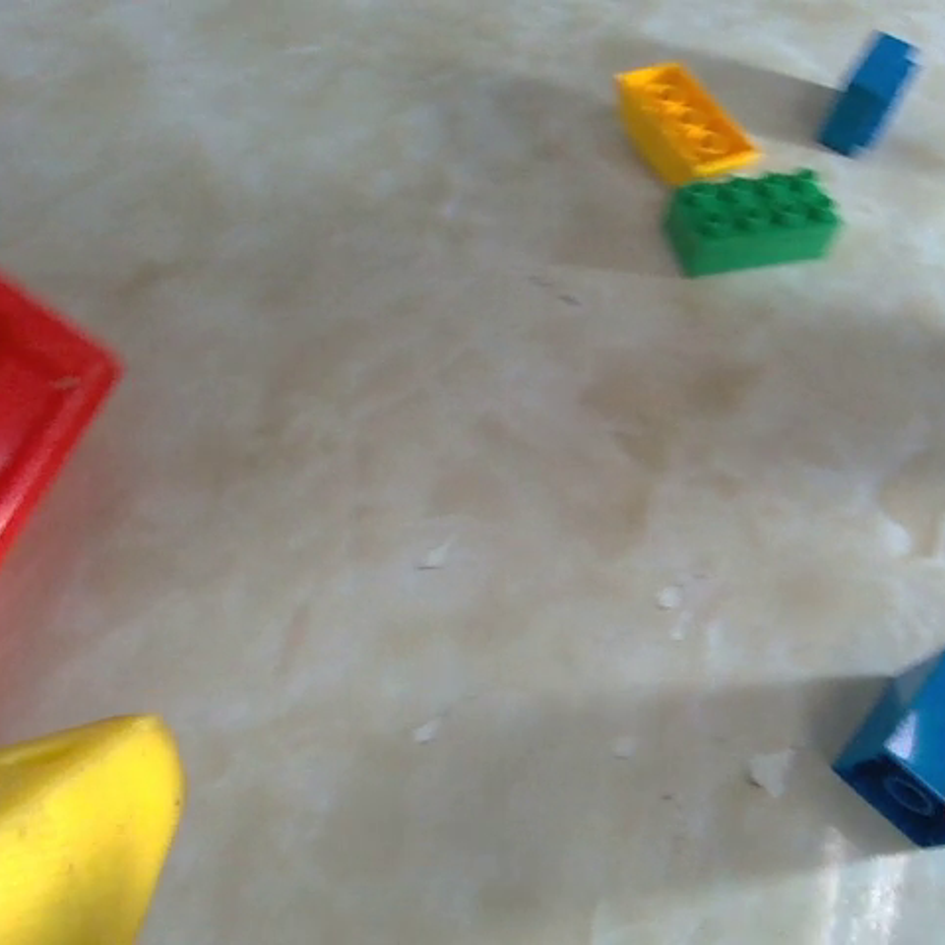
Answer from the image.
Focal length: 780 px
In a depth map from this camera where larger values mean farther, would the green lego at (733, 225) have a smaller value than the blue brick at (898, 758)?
No.

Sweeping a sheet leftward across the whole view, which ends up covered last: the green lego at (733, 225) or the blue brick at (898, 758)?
The green lego.

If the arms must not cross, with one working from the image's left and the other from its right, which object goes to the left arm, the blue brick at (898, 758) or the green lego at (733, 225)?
The green lego.

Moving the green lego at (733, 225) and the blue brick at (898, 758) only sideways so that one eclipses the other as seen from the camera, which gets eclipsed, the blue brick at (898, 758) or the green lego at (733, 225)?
The green lego.

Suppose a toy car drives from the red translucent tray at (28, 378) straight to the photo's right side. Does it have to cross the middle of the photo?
Yes.

